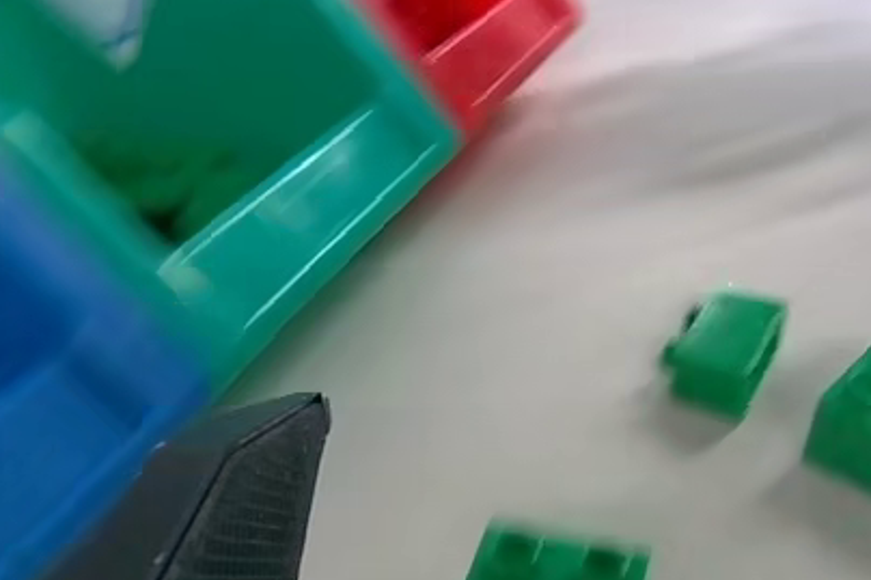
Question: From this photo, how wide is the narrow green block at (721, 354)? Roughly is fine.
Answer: 2 cm

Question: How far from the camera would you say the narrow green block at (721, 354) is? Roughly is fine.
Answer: 21 cm

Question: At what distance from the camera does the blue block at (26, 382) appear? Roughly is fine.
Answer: 15 cm

